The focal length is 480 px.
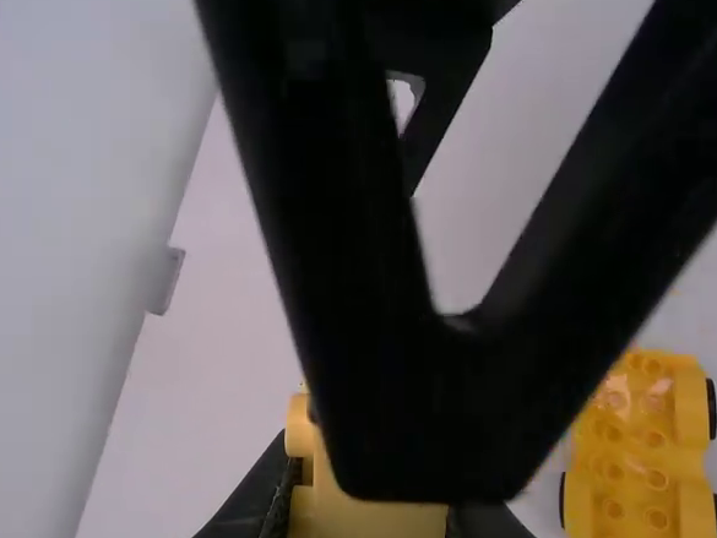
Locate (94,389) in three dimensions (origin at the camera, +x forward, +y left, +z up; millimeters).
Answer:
(447, 250, -114)

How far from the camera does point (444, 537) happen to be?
2.57 inches

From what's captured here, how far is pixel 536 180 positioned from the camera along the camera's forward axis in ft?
0.960

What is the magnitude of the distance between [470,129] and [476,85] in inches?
1.36

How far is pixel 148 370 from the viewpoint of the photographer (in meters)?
0.432

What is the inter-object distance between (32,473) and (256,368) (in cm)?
23.7

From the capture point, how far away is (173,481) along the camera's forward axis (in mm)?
377

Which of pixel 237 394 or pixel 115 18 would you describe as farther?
pixel 115 18

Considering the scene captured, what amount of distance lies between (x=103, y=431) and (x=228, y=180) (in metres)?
0.272

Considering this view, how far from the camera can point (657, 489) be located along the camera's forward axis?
0.659 feet

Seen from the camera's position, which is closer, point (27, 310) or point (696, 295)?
point (696, 295)

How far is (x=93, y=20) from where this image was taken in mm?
415

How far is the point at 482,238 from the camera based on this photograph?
0.301m

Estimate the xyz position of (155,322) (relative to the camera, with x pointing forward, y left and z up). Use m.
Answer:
(0.447, 0.192, -0.051)

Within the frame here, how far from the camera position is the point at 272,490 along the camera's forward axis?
0.217 ft

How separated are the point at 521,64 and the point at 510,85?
0.052 feet

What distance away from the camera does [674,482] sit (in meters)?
0.200

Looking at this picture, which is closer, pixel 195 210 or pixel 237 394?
pixel 237 394

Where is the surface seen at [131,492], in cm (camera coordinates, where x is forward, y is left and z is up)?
(39.9, 19.3, -19.1)

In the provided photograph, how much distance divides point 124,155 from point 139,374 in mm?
206

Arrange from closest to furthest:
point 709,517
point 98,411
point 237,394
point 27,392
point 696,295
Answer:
1. point 709,517
2. point 696,295
3. point 237,394
4. point 27,392
5. point 98,411

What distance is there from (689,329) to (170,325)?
39.0cm

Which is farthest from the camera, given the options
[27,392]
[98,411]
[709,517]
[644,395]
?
[98,411]
